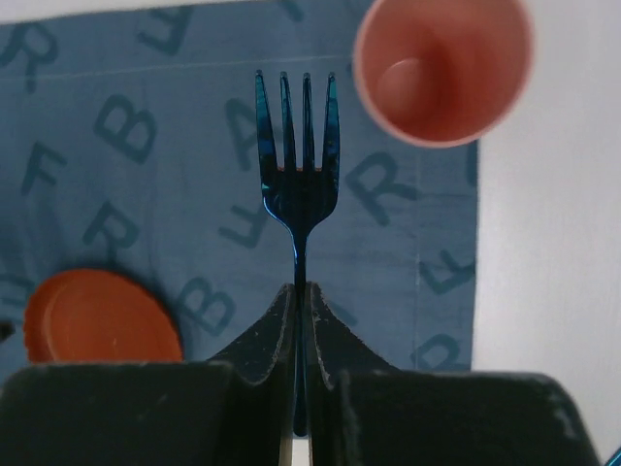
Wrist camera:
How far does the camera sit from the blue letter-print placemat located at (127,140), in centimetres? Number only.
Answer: 35
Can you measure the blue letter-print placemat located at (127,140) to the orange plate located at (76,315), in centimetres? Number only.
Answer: 19
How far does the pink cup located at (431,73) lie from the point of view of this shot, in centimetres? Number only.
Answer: 30
